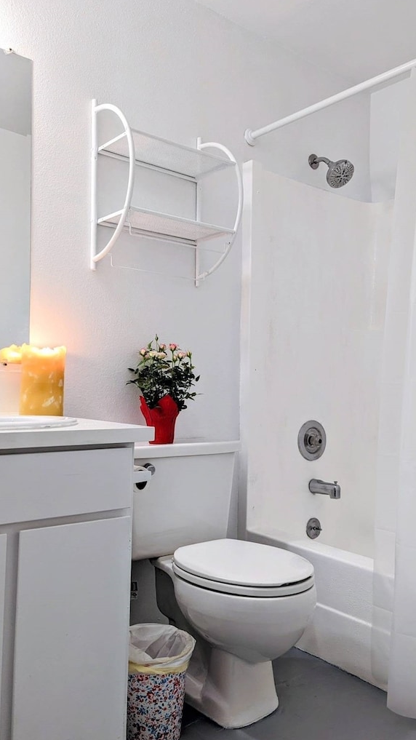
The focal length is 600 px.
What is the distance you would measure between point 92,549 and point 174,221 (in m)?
1.11

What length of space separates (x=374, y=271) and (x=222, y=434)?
103cm

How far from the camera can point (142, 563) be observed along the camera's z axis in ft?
6.53

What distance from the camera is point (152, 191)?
83.6 inches

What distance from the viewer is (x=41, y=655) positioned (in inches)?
48.6

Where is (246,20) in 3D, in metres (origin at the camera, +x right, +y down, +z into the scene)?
(0.15, -1.34, 2.35)

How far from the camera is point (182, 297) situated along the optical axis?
220 centimetres

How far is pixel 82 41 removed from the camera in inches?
76.4

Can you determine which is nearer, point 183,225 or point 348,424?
point 183,225

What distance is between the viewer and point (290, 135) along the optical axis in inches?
101

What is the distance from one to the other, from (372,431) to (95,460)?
1.62m

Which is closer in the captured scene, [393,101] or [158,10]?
[158,10]

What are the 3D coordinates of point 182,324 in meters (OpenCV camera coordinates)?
(-0.09, -0.17, 2.20)

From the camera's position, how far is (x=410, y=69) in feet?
5.99

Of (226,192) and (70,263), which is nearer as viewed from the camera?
(70,263)

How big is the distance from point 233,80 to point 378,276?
1.01 metres

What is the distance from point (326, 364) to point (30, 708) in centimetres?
169

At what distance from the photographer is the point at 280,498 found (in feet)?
7.58

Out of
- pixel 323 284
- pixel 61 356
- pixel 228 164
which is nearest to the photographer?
pixel 61 356

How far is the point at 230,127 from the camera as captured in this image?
2357mm

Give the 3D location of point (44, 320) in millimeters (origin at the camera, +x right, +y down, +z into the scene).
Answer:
(-492, -149, 1830)

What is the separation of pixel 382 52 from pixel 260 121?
0.64 meters

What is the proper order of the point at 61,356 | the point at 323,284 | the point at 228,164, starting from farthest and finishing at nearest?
the point at 323,284 > the point at 228,164 > the point at 61,356
